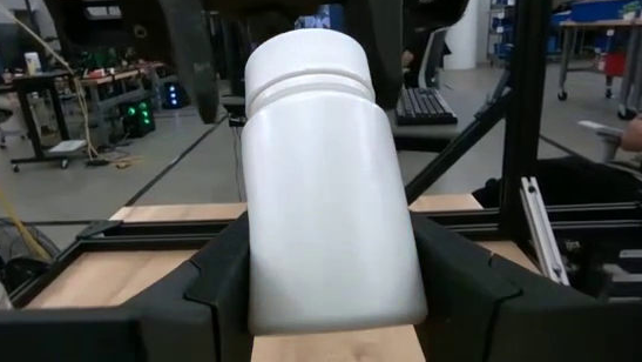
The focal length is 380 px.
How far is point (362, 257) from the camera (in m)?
0.07
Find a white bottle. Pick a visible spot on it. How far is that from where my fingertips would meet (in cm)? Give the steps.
Where the fingertips would meet: pixel (323, 221), depth ≈ 11.0 cm
White bottle: pixel (336, 273), depth ≈ 7.0 cm
Ahead = object depth - fingertip depth = 7.0 - 11.0 = -4.0 cm
Right of the fingertips ≈ -0.1 cm
Down from the fingertips ≈ 0.3 cm
Total distance = √(ahead² + right² + down²) = √((-4.0)² + (-0.1)² + 0.3²) = 4.0 cm
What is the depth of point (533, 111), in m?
0.53
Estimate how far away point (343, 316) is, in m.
0.07
